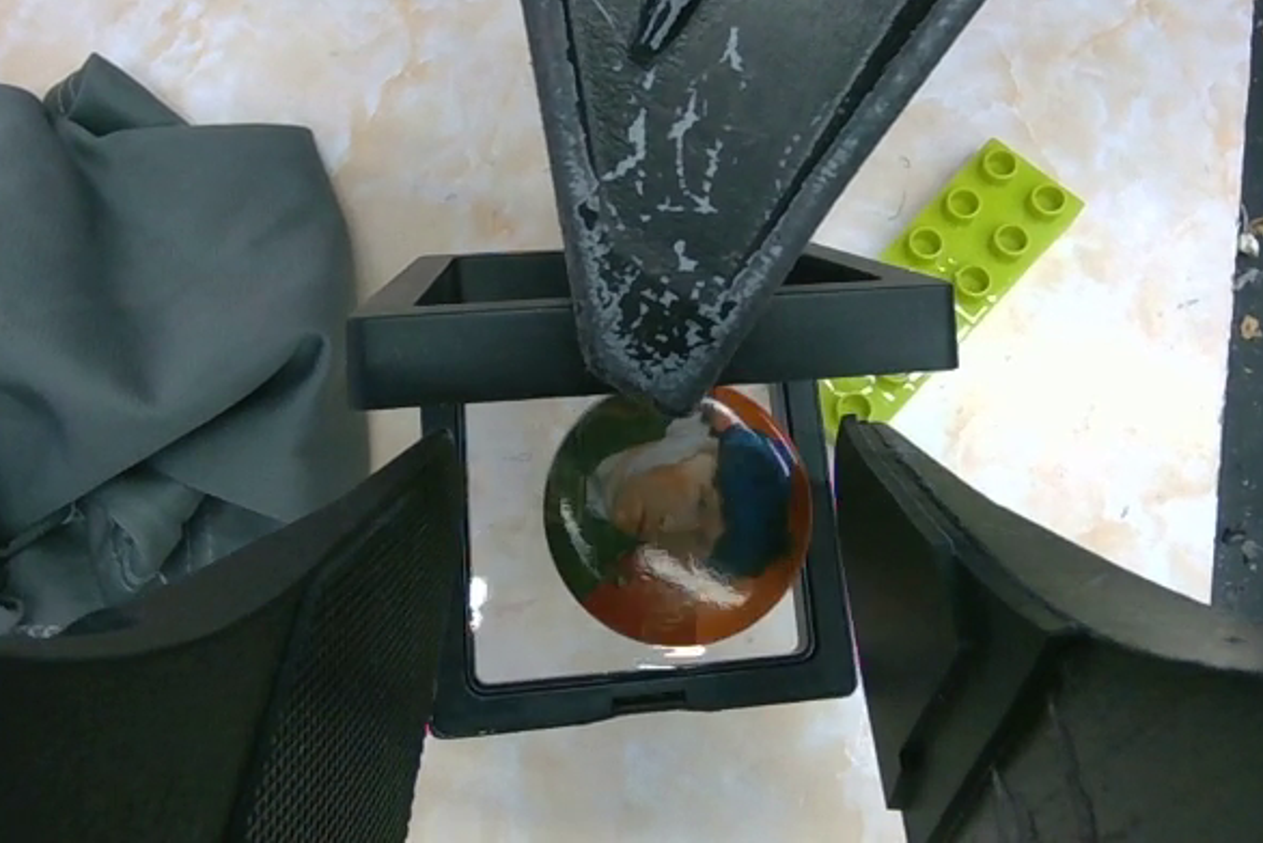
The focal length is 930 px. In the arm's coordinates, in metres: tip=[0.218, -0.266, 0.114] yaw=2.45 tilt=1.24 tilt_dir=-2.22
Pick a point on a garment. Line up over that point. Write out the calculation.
Garment: at (44, 277)
Where the gripper would land: (659, 446)
Gap right in the picture ~ -0.156 m
Gap up in the picture ~ 0.057 m
Picture right, in the arm's axes = (cos(yaw), sin(yaw)) = (cos(2.45), sin(2.45)) = (-0.770, 0.638)
Picture up, in the arm's axes = (-sin(yaw), cos(yaw)) = (-0.638, -0.770)
Move = gap right * picture right + gap up * picture up = -0.156 * (-0.770, 0.638) + 0.057 * (-0.638, -0.770) = (0.084, -0.143) m
New position = tip + move = (0.218, -0.266) + (0.084, -0.143) = (0.302, -0.409) m
Distance to move = sqrt(0.084**2 + (-0.143)**2) = 0.166 m
Lined up before the move (within 0.02 m)? 0.166 >= 0.02, so no
